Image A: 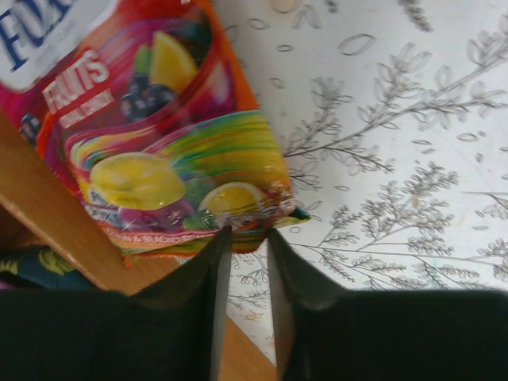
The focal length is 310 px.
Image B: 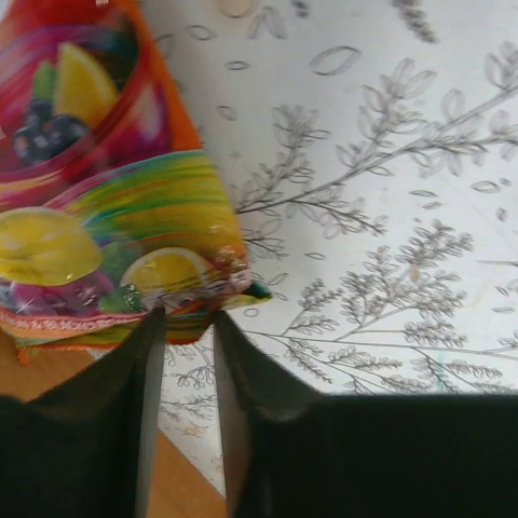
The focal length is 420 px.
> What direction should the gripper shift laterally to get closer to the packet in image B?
Left
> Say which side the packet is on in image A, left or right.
Left
